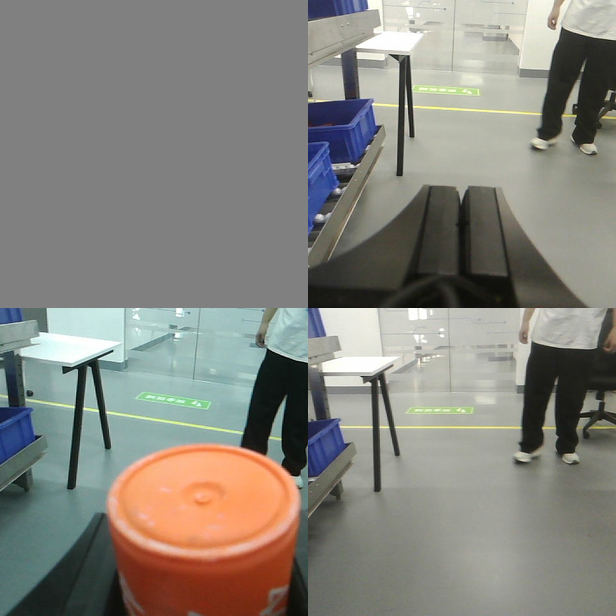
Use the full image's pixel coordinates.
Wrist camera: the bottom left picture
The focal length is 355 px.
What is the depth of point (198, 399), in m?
3.552
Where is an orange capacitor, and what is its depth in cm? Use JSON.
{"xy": [204, 521], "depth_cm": 7.5}
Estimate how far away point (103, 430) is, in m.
2.316
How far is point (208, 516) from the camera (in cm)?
7.6
